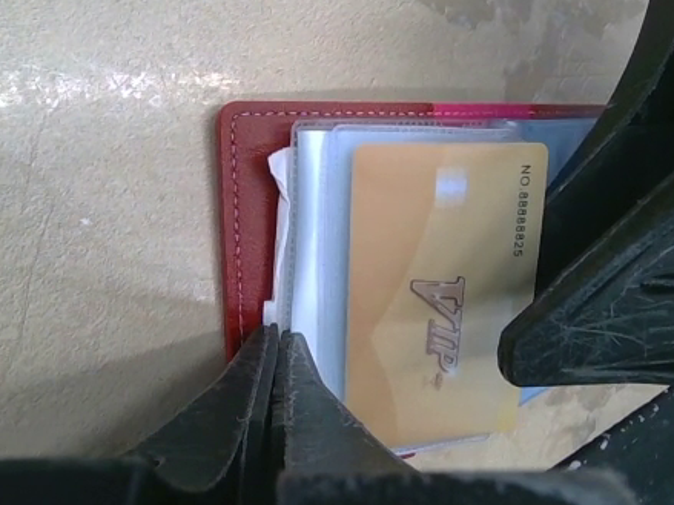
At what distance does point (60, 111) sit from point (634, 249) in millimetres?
122

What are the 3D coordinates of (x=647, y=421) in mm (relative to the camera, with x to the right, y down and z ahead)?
(147, 80, 289)

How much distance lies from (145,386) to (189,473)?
0.07m

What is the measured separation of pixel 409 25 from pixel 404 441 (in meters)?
0.12

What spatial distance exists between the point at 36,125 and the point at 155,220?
0.03 meters

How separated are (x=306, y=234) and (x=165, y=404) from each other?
52mm

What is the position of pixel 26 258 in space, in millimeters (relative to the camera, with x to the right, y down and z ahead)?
(-62, 1, 116)

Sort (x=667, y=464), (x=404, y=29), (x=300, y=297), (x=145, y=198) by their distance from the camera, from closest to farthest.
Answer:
1. (x=145, y=198)
2. (x=300, y=297)
3. (x=404, y=29)
4. (x=667, y=464)

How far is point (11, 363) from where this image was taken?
11.6 centimetres

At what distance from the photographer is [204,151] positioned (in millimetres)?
137

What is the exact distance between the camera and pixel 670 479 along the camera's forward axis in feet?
1.01

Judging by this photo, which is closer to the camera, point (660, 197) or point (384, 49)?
point (660, 197)

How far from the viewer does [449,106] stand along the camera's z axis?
0.575ft

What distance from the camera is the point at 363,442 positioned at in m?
0.08

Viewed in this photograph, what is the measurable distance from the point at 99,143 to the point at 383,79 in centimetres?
8.1

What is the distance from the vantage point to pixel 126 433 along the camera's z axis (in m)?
0.13

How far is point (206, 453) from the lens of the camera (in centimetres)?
7.6

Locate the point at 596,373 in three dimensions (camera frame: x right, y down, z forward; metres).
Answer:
(0.058, 0.027, 0.137)

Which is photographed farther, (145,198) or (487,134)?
(487,134)

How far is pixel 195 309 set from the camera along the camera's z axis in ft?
0.46

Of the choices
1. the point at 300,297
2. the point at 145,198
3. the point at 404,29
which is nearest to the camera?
the point at 145,198

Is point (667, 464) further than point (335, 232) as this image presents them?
Yes

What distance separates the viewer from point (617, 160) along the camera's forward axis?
162 millimetres
